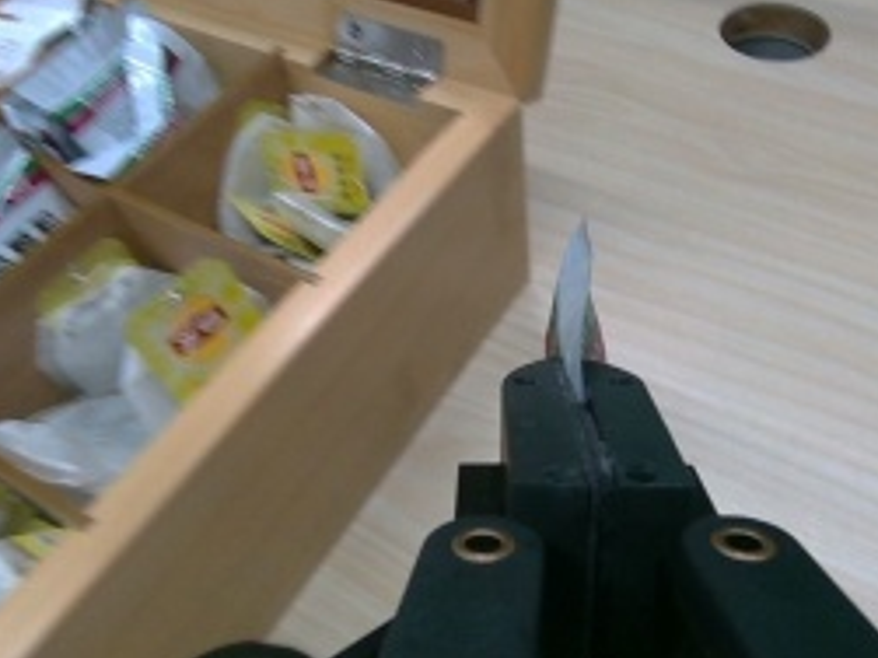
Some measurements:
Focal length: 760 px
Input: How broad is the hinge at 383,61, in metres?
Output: 0.021 metres
